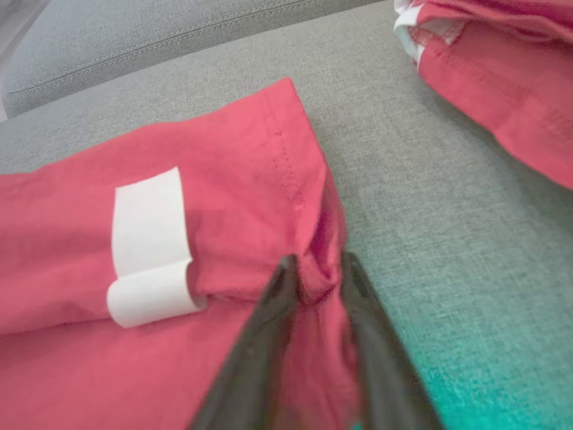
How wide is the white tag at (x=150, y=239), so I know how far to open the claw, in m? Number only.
0.025
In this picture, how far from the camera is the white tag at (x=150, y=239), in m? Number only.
0.095
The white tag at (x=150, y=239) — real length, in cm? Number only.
4.9
